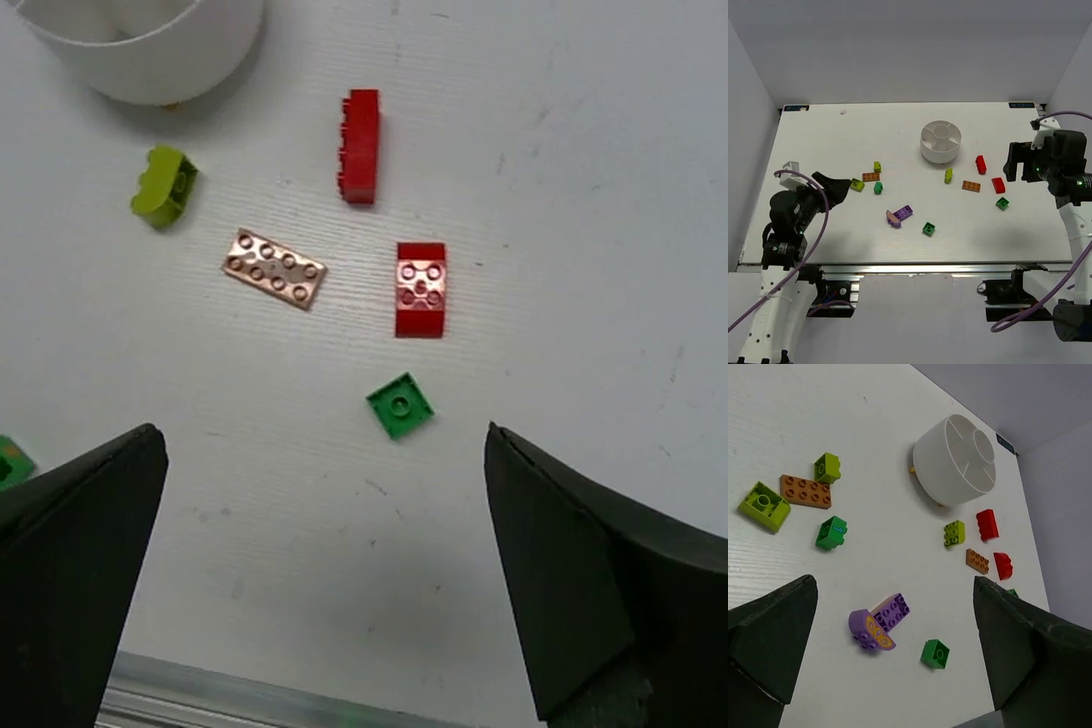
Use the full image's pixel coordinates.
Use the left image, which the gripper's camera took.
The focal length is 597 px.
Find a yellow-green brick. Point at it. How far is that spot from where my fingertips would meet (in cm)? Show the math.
Where the fingertips would meet: at (323, 438), depth ~ 14.9 cm
Yellow-green brick: at (164, 187), depth ~ 37.7 cm
Forward = object depth - fingertip depth = 37.7 - 14.9 = 22.8 cm
Right of the fingertips ~ -11.1 cm
Down from the fingertips ~ -13.5 cm
Total distance = sqrt(forward**2 + right**2 + down**2) = sqrt(22.8**2 + (-11.1)**2 + (-13.5)**2) = 28.7 cm
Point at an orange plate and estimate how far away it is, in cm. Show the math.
Position in the image: (273, 269)
Opposite edges: (230, 249), (317, 289)
Apparent size = sqrt((317 - 230)**2 + (289 - 249)**2) = 96 px
Actual size ~ 6.4 cm
Depth = focal length * actual size / apparent size = 597 * 6.4 / 96 = 39.8 cm
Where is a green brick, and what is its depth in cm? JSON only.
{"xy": [399, 406], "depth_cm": 38.0}
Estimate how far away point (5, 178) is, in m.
0.416
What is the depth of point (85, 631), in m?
0.105
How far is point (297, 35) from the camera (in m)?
0.406
